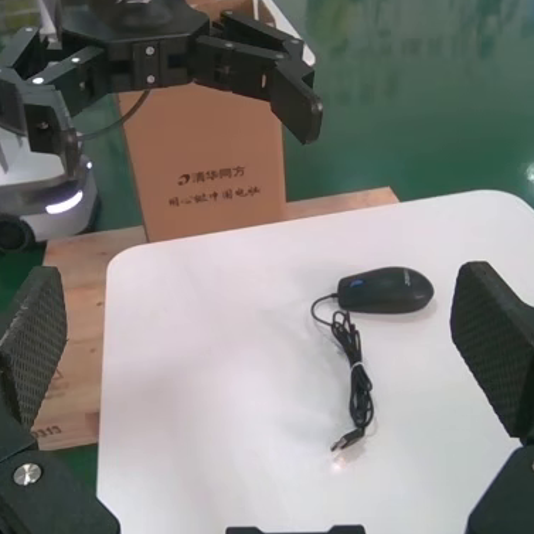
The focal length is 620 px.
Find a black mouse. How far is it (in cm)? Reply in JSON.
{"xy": [385, 286], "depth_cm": 66.7}
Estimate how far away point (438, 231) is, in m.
0.800
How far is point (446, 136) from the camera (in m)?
2.338
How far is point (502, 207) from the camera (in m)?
0.847
